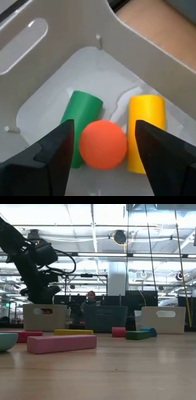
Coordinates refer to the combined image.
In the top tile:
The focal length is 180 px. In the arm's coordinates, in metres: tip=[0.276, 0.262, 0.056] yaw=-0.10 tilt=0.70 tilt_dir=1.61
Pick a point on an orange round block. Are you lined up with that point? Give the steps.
Orange round block: at (103, 144)
Where the gripper would land if lowered vertically: (104, 130)
Offset right in the image ≈ -0.001 m
Offset up in the image ≈ -0.008 m
Image right, in the arm's axes = (cos(yaw), sin(yaw)) = (cos(-0.10), sin(-0.10)) = (0.995, -0.100)
Image up, in the arm's axes = (-sin(yaw), cos(yaw)) = (0.100, 0.995)
Move = offset right × image right + offset up × image up = -0.001 × (0.995, -0.100) + (-0.008) × (0.100, 0.995) = (-0.002, -0.008) m
Goal = tip + move = (0.276, 0.262) + (-0.002, -0.008) = (0.274, 0.254) m
Length of the move = √((-0.002)² + (-0.008)²) = 0.008 m
Lined up (within 0.02 m)? 0.008 < 0.02, so yes
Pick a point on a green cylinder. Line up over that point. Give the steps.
Green cylinder: at (82, 116)
Where the gripper would land if lowered vertically: (104, 130)
Offset right in the image ≈ -0.018 m
Offset up in the image ≈ 0.017 m
Image right, in the arm's axes = (cos(yaw), sin(yaw)) = (cos(-0.10), sin(-0.10)) = (0.995, -0.100)
Image up, in the arm's axes = (-sin(yaw), cos(yaw)) = (0.100, 0.995)
Move = offset right × image right + offset up × image up = -0.018 × (0.995, -0.100) + 0.017 × (0.100, 0.995) = (-0.016, 0.019) m
Goal = tip + move = (0.276, 0.262) + (-0.016, 0.019) = (0.260, 0.281) m
Length of the move = √((-0.016)² + 0.019²) = 0.025 m
Lined up already (within 0.02 m)? 0.025 ≥ 0.02, so no
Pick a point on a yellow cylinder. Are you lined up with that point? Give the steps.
Yellow cylinder: at (147, 109)
Where the gripper would land if lowered vertically: (104, 130)
Offset right in the image ≈ 0.033 m
Offset up in the image ≈ 0.019 m
Image right, in the arm's axes = (cos(yaw), sin(yaw)) = (cos(-0.10), sin(-0.10)) = (0.995, -0.100)
Image up, in the arm's axes = (-sin(yaw), cos(yaw)) = (0.100, 0.995)
Move = offset right × image right + offset up × image up = 0.033 × (0.995, -0.100) + 0.019 × (0.100, 0.995) = (0.035, 0.016) m
Goal = tip + move = (0.276, 0.262) + (0.035, 0.016) = (0.311, 0.278) m
Length of the move = √(0.035² + 0.016²) = 0.038 m
Lined up (within 0.02 m)? 0.038 ≥ 0.02, so no
